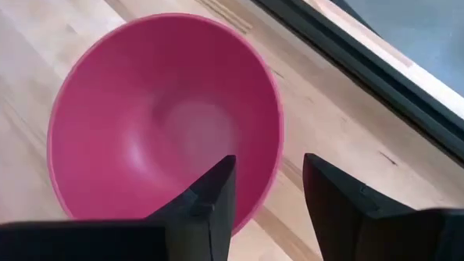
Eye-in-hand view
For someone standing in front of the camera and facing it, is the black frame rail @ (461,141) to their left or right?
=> left
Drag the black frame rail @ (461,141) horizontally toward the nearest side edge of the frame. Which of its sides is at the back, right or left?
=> left
